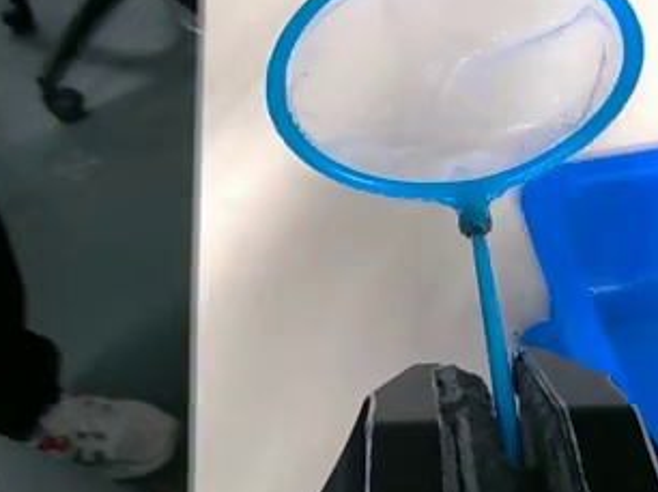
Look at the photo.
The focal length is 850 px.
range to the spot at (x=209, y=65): 44.3 cm
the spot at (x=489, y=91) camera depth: 16.6 cm
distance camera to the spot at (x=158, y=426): 95.7 cm
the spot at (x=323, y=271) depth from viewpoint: 33.9 cm
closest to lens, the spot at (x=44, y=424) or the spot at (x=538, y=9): the spot at (x=538, y=9)
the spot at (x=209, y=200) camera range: 37.4 cm
